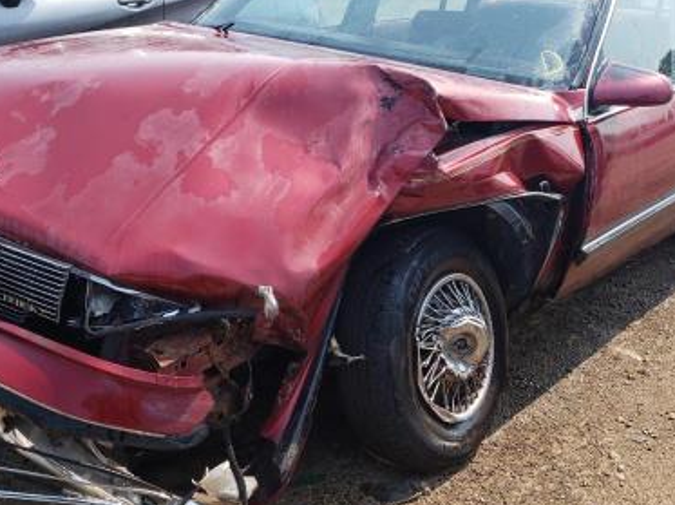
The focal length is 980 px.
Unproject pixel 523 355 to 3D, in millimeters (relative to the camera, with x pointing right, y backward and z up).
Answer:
(782, -4156, -433)

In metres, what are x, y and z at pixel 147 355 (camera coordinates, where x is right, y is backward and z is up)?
(-0.46, -2.36, -0.25)

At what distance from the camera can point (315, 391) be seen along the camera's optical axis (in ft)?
8.78

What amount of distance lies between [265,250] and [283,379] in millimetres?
452

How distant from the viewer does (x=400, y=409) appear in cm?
291

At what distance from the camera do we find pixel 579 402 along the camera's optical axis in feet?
12.6

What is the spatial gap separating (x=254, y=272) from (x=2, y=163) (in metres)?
0.75

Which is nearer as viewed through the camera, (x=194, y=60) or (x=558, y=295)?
(x=194, y=60)

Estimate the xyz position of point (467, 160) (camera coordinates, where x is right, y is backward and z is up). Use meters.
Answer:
(0.39, -2.93, 0.27)

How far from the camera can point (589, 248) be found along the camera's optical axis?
12.0 ft

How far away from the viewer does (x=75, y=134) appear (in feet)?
8.50

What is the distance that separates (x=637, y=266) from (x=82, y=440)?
12.4 ft

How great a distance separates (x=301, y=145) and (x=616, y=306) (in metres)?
2.69

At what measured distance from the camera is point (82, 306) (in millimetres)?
2382

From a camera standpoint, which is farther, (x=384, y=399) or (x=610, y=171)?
(x=610, y=171)

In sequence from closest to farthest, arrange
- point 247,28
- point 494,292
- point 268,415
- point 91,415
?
1. point 91,415
2. point 268,415
3. point 494,292
4. point 247,28

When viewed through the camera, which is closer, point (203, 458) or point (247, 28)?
point (203, 458)

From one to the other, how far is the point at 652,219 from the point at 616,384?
2.39 ft

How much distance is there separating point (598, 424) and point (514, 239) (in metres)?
0.84

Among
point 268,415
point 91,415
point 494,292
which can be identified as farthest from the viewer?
point 494,292

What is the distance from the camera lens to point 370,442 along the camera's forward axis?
9.87ft

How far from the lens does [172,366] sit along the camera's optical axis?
2.36 meters

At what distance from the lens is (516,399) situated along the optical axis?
12.5 ft
